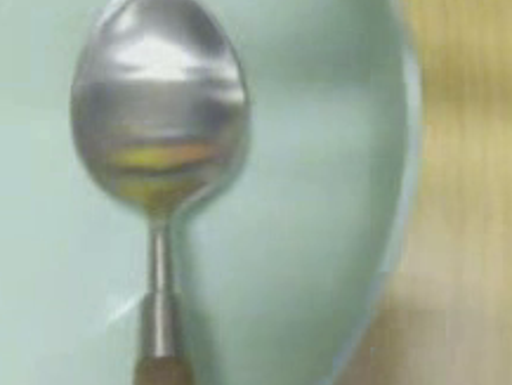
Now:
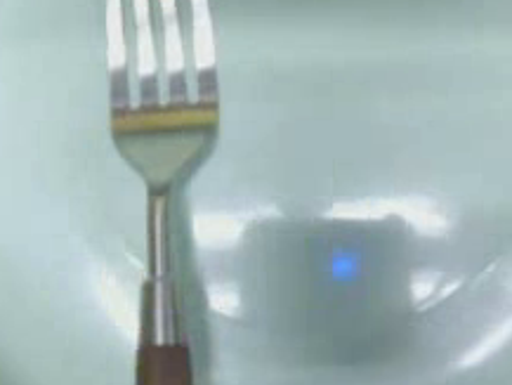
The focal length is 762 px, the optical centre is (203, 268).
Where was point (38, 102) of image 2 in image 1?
out of view
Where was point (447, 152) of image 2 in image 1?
[60, 213]
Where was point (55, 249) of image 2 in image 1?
out of view
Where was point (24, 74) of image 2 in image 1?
out of view
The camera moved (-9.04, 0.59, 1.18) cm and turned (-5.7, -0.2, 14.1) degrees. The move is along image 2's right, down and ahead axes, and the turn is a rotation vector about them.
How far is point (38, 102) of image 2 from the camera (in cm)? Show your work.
Match in image 1: out of view, so can't triangulate
Depth by eye ≈ 16.4 cm
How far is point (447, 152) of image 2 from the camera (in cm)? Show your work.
Match in image 1: (60, 213)
Lens distortion: too large to triangulate
Depth by eye ≈ 15.9 cm
